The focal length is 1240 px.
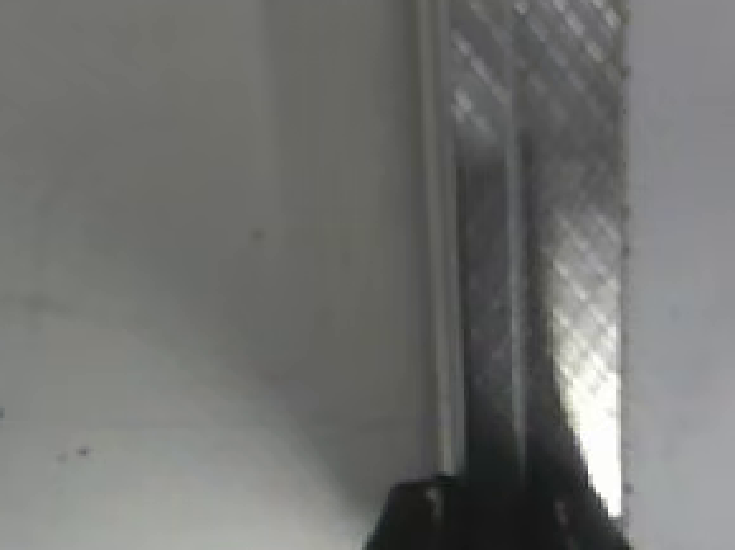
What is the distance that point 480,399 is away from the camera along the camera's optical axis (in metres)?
0.11

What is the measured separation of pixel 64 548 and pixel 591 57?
0.07m

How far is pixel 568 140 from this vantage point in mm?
107

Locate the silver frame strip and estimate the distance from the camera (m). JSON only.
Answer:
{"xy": [541, 62], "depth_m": 0.105}

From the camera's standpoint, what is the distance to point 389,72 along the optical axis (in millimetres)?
108

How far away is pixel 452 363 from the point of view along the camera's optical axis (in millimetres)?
116

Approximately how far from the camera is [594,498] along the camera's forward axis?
0.12 meters

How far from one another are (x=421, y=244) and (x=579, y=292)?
0.049 feet

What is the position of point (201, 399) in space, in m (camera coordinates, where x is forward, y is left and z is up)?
(0.118, 0.015, -0.012)

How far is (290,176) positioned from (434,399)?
0.085 feet

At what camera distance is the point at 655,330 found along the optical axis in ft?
0.37

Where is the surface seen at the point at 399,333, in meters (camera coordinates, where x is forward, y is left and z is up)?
(0.118, -0.003, -0.006)

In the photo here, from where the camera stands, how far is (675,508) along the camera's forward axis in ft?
0.39

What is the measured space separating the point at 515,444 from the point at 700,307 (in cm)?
2.1

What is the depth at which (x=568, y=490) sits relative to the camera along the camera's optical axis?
114mm
